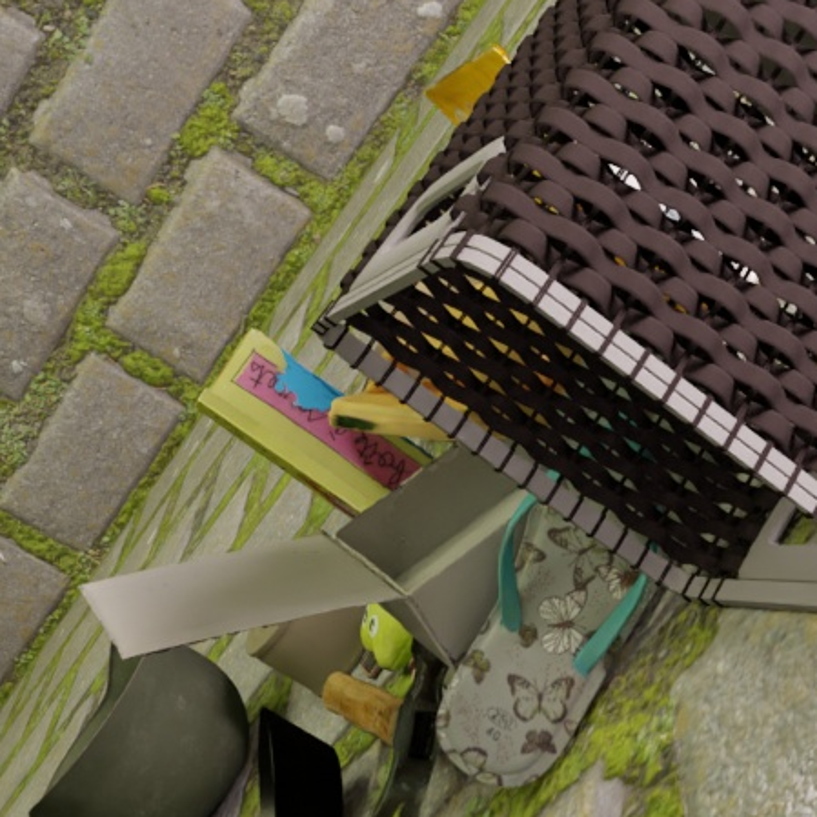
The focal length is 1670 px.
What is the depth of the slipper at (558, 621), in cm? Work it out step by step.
Edge pixels: (590, 537), (457, 773)
True span across the line of sight ≈ 14.7 cm
Span in pixels = √((590 − 457)² + (773 − 537)²) = 271 px
Depth = focal length × true span / span in pixels = 1670 × 14.7 / 271 = 90.6 cm
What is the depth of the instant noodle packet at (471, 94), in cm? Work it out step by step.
Edge pixels: (411, 208), (760, 282)
True span across the line of sight ≈ 23.0 cm
Span in pixels = √((760 − 411)² + (282 − 208)²) = 357 px
Depth = focal length × true span / span in pixels = 1670 × 23.0 / 357 = 107.6 cm
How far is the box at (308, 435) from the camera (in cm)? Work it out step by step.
Edge pixels: (224, 363), (392, 490)
True span across the line of sight ≈ 16.9 cm
Span in pixels = √((392 − 224)² + (490 − 363)²) = 211 px
Depth = focal length × true span / span in pixels = 1670 × 16.9 / 211 = 133.8 cm
